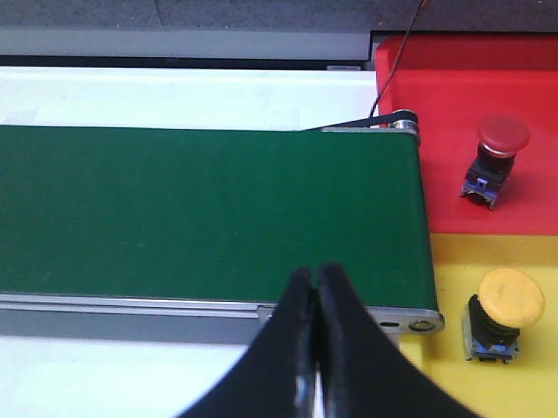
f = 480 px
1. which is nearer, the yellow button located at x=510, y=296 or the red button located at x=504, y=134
It's the yellow button.
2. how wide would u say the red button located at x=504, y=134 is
I'd say 3.6 cm.
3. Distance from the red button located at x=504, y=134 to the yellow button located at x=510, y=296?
Straight line: 13.3 cm.
